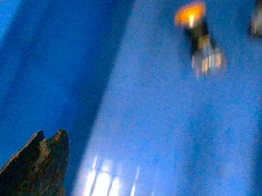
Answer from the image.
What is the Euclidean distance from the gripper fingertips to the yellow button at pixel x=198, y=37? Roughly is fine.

0.26m

